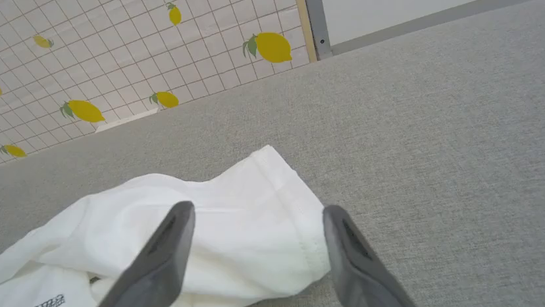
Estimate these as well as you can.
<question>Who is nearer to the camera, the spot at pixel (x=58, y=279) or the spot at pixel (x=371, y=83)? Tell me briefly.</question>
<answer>The spot at pixel (x=58, y=279) is nearer the lens.</answer>
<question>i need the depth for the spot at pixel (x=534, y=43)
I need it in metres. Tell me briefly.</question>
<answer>0.300 meters, roughly.</answer>
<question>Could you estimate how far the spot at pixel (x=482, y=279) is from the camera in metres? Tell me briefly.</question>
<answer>Maybe 0.170 meters.</answer>
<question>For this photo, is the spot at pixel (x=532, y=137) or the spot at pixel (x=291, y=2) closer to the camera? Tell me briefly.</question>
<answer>It looks like the spot at pixel (x=532, y=137) is nearer.</answer>
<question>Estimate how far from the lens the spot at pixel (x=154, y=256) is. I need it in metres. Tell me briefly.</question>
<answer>The camera is 0.075 meters from the spot at pixel (x=154, y=256).</answer>
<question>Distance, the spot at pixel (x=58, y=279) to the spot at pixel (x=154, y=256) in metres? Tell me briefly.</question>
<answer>About 0.152 meters, straight-line.</answer>
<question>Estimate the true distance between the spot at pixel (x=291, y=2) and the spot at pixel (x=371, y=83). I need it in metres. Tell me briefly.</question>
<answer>It's about 0.567 meters.</answer>
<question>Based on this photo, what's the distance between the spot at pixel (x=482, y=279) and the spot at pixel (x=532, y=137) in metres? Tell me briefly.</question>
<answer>Estimated: 0.116 meters.</answer>
